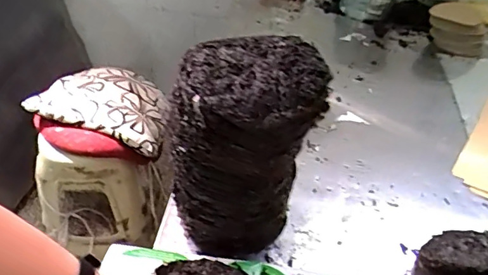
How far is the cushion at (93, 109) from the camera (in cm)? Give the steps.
Endpoints: (21, 101), (160, 154)
Actual size ~ 42.7 cm
Size in the image = sqrt((160 - 21)**2 + (154 - 101)**2) = 149 px
Focal length ~ 460 px
Depth = focal length * actual size / size in the image = 460 * 42.7 / 149 = 131.8 cm
